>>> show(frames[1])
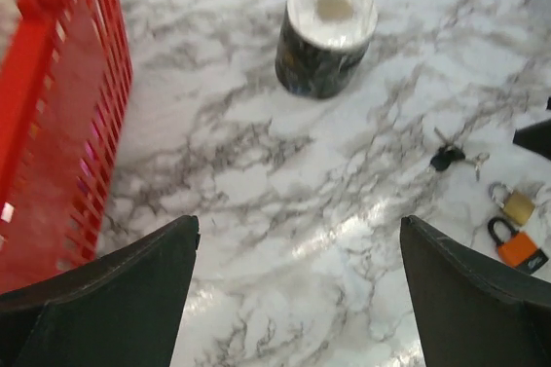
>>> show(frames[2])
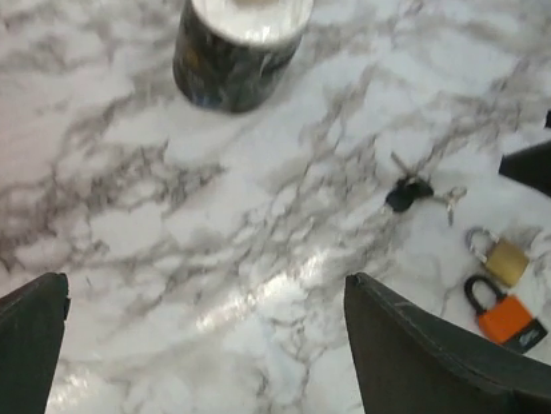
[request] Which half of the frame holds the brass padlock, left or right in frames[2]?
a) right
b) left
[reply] a
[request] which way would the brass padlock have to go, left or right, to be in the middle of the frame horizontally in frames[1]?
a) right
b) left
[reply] b
